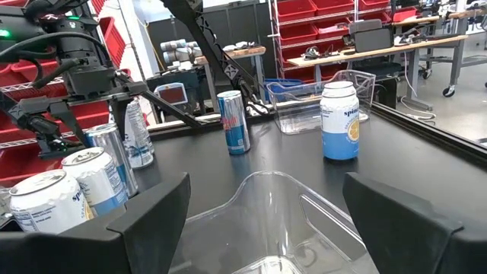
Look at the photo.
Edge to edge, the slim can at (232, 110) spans 2.0 inches.
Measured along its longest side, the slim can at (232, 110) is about 5.5 inches.
